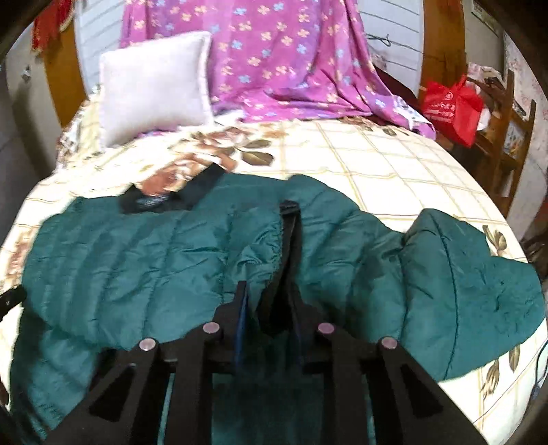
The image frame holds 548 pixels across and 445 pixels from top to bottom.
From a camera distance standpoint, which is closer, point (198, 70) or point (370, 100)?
point (198, 70)

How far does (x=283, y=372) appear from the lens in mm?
120

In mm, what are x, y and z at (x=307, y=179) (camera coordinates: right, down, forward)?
(50, -63, 233)

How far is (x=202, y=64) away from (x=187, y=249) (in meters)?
0.68

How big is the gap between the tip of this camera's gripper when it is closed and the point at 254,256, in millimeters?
36

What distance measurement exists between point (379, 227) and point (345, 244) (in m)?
0.06

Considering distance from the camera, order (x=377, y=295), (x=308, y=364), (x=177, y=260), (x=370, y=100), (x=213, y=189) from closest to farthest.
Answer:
(x=308, y=364)
(x=377, y=295)
(x=177, y=260)
(x=213, y=189)
(x=370, y=100)

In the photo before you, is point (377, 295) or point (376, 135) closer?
point (377, 295)

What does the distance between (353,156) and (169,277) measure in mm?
361

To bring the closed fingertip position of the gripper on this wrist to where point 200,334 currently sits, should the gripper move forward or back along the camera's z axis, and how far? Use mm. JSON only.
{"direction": "back", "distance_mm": 58}

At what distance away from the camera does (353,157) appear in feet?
1.13

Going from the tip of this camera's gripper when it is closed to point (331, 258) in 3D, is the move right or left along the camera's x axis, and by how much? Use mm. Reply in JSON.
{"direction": "right", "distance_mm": 53}

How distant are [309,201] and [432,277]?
13.9 centimetres

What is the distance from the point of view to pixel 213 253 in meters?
0.17

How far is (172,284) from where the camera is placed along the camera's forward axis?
0.15 m

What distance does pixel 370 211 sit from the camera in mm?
250

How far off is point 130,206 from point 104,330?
175 mm

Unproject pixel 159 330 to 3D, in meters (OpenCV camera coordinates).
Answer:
(-0.075, 0.068, 0.124)

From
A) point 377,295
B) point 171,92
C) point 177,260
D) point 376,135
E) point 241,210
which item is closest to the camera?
point 377,295

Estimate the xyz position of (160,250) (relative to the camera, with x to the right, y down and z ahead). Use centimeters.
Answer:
(-9.0, 1.4, 16.7)

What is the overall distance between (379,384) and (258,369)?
0.305 feet

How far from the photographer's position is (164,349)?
0.07m

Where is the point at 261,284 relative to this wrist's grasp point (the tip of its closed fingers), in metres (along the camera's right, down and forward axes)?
(-0.003, -0.001, 0.015)

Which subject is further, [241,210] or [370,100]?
[370,100]

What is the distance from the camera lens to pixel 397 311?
11.1 centimetres

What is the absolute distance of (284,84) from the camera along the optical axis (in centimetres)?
63.0

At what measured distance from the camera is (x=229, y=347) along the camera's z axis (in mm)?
69
